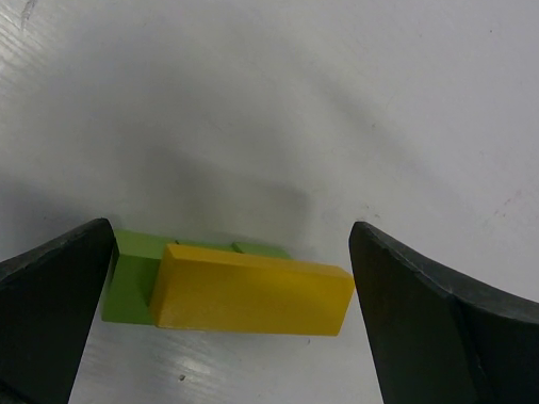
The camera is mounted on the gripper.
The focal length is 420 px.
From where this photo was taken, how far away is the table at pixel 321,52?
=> 179 mm
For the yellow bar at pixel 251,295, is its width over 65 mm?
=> no
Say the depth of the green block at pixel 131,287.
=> 144 mm
